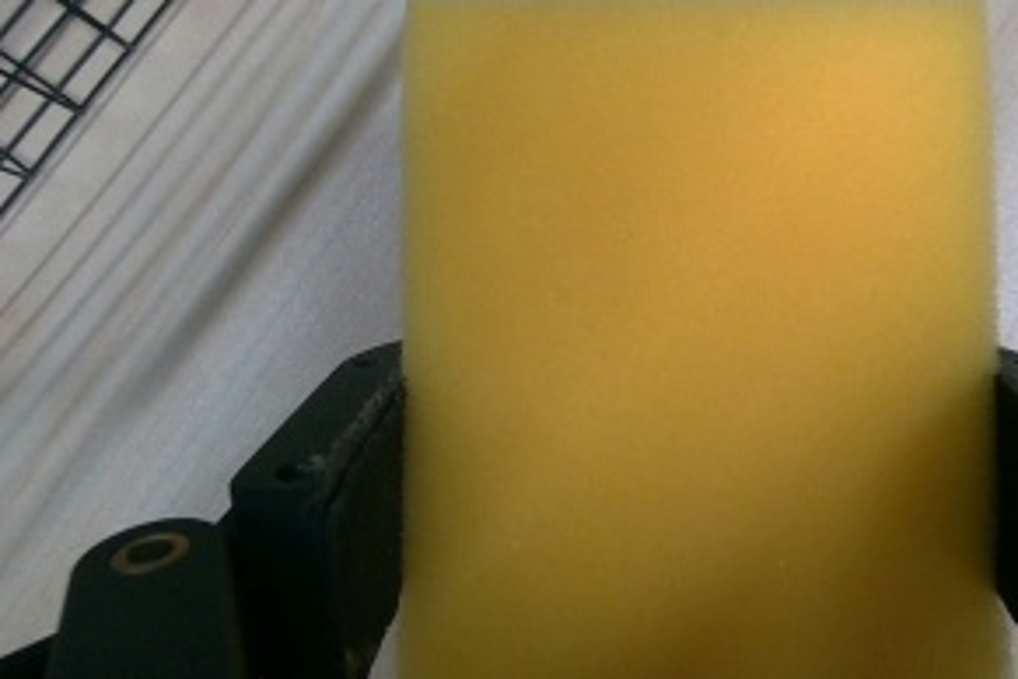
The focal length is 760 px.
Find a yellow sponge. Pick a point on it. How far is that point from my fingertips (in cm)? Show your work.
Where the fingertips would meet: pixel (684, 386), depth ≈ 11.4 cm
Yellow sponge: pixel (697, 344), depth ≈ 8.2 cm
Ahead = object depth − fingertip depth = 8.2 − 11.4 = -3.2 cm
Right of the fingertips ≈ -0.1 cm
Down from the fingertips ≈ -0.7 cm
Total distance = √(ahead² + right² + down²) = √((-3.2)² + (-0.1)² + (-0.7)²) = 3.3 cm
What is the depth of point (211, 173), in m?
0.125
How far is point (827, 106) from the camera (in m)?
0.083
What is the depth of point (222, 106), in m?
0.126
